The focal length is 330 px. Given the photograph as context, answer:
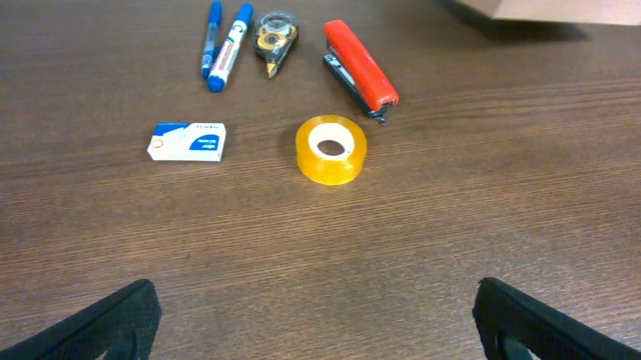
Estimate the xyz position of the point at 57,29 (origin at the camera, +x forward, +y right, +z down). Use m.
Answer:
(0.347, -0.285, -0.164)

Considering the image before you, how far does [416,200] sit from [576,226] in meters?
0.12

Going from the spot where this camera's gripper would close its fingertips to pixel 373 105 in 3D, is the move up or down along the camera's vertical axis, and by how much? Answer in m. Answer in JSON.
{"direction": "up", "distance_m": 0.095}

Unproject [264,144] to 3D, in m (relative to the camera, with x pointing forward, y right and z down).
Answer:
(0.265, -0.046, -0.030)

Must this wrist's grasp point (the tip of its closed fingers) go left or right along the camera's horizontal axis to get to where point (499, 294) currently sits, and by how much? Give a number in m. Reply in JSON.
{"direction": "right", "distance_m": 0.047}

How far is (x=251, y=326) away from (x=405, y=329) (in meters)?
0.09

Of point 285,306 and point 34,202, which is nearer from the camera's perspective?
point 285,306

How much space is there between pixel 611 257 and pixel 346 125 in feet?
0.68

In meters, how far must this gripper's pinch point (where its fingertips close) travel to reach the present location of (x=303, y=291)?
0.11

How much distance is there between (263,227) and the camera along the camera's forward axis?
22.3 centimetres

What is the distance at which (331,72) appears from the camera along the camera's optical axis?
12.65 inches

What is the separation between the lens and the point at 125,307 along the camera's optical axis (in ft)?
0.26

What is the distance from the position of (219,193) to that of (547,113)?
0.30 meters

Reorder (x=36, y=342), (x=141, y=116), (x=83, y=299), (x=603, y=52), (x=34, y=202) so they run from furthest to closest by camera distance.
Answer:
(x=603, y=52), (x=141, y=116), (x=34, y=202), (x=83, y=299), (x=36, y=342)

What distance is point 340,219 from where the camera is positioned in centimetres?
22.9

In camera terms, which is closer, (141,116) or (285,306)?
(285,306)

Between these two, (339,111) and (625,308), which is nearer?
(625,308)

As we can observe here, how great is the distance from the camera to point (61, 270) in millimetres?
200

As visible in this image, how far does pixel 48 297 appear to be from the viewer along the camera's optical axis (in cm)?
19.1

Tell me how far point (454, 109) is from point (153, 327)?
0.943 feet

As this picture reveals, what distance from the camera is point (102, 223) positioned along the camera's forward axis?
0.22 meters

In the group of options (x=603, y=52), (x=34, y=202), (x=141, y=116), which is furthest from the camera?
(x=603, y=52)

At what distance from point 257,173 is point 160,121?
10.3cm

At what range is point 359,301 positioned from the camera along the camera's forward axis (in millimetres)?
197

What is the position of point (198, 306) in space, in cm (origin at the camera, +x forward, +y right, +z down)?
(19.2, -7.3, 7.5)

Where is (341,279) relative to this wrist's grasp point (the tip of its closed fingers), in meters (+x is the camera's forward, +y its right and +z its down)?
(0.109, 0.013, 0.028)

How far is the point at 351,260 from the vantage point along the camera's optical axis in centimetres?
21.2
